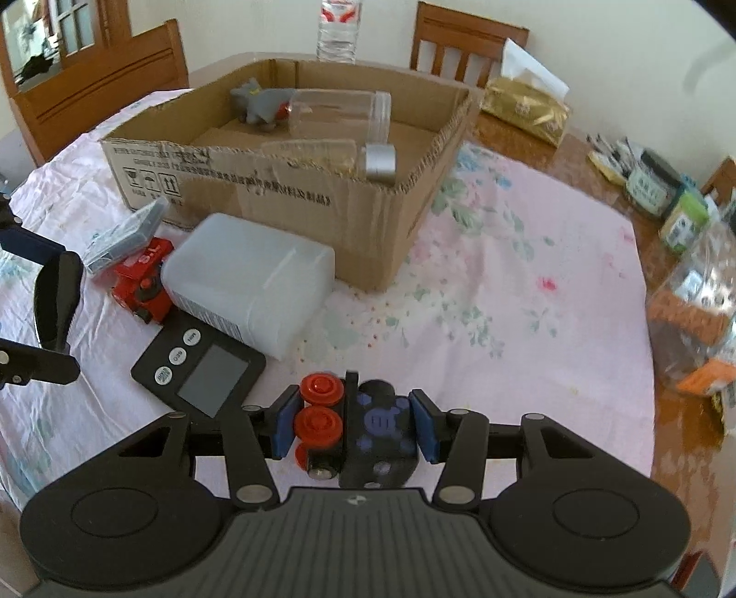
Does point (x=287, y=434) appear deeper in the image than the gold tissue pack seen at (x=525, y=111)? Nope
Does the black toy train car seen at (x=368, y=428) appear deeper in the image than point (x=170, y=359)? Nope
Does point (x=452, y=111) appear deeper in the image than point (x=540, y=250)? Yep
Does point (x=503, y=175) appear deeper in the image than point (x=526, y=280)? Yep
